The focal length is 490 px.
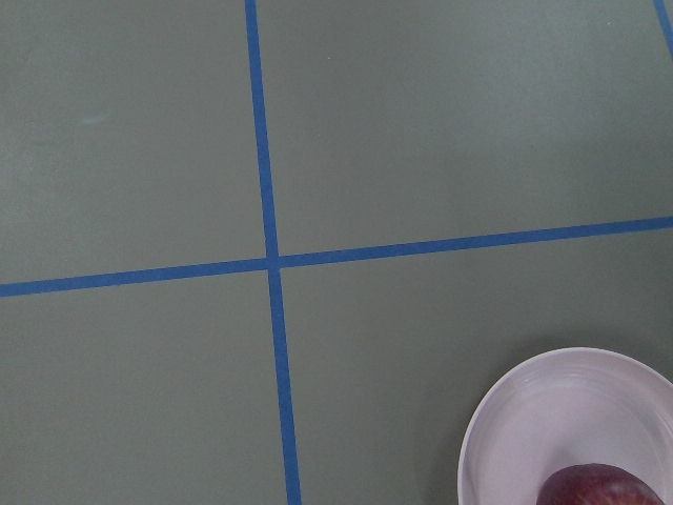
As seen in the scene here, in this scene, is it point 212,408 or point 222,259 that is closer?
point 212,408

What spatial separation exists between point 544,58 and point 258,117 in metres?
0.28

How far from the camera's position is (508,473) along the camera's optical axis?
14.51 inches

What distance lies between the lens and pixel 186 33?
451 mm

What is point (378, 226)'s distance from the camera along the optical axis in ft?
1.36

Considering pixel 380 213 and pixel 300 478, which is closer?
pixel 300 478

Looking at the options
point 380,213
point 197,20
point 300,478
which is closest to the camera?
point 300,478

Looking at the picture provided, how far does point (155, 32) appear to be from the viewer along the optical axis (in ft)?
1.48

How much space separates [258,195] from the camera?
0.42 meters

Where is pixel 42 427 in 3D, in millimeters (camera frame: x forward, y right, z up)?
(367, -222, -131)

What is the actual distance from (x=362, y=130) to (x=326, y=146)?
0.117 ft

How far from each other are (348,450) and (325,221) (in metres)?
0.18

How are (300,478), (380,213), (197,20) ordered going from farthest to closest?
1. (197,20)
2. (380,213)
3. (300,478)

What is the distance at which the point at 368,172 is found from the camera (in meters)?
0.43

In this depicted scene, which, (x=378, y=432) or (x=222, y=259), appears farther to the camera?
(x=222, y=259)

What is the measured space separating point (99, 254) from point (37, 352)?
8.9 cm

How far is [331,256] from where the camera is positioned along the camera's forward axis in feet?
1.34

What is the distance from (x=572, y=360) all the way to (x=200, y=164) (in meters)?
0.34

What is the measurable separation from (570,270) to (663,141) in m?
0.16

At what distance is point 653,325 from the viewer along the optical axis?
0.41 metres

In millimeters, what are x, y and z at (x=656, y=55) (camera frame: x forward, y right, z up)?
(468, 309, 193)

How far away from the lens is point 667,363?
399 millimetres

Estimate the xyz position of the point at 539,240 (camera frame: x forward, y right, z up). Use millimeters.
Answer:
(419, 175, 12)
